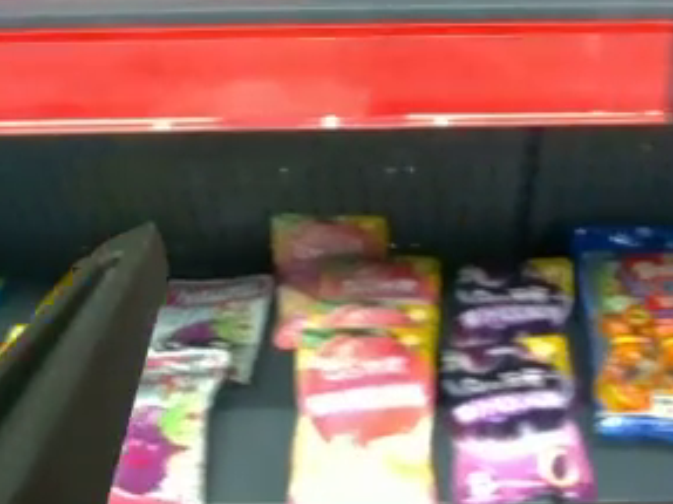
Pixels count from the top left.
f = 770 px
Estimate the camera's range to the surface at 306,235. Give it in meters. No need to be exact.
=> ~0.77 m
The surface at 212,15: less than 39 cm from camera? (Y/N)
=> Y
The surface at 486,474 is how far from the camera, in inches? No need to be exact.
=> ~23 in
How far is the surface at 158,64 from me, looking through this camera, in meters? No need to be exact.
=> ~0.32 m
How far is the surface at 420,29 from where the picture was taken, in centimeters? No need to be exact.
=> ~30 cm
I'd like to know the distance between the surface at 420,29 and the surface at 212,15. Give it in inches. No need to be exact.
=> ~3 in
